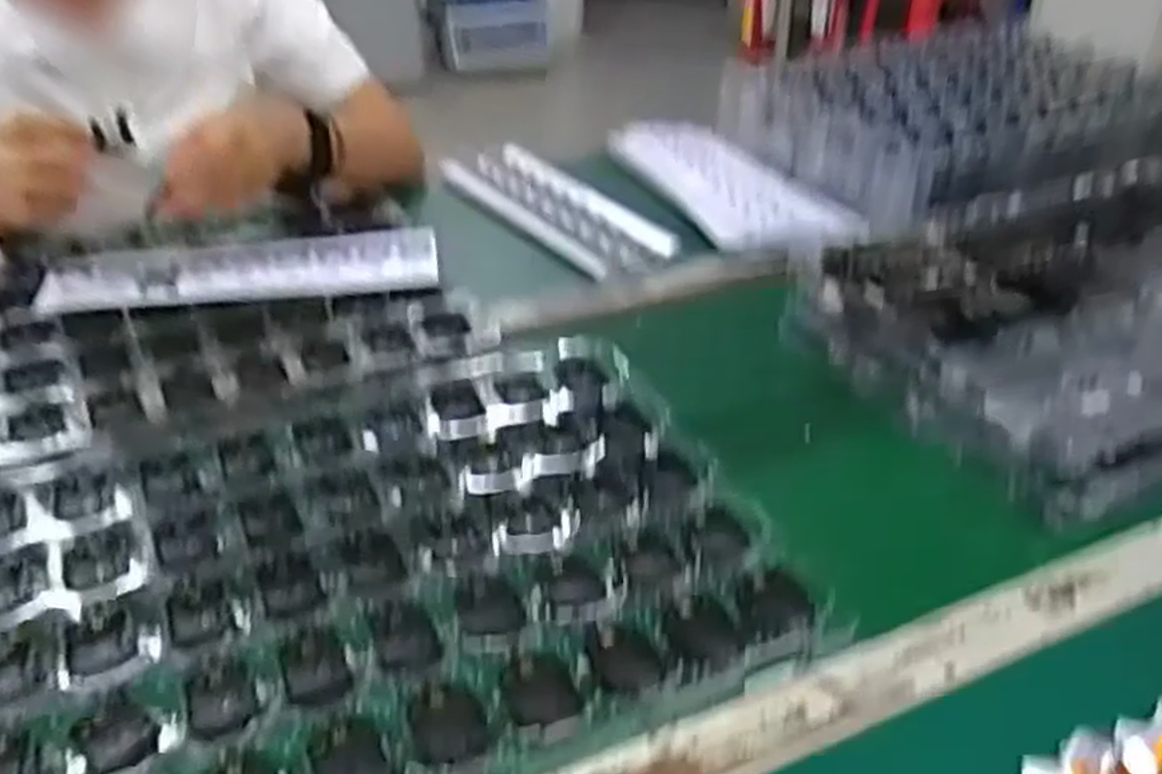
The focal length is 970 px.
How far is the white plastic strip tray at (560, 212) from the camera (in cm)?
94.7
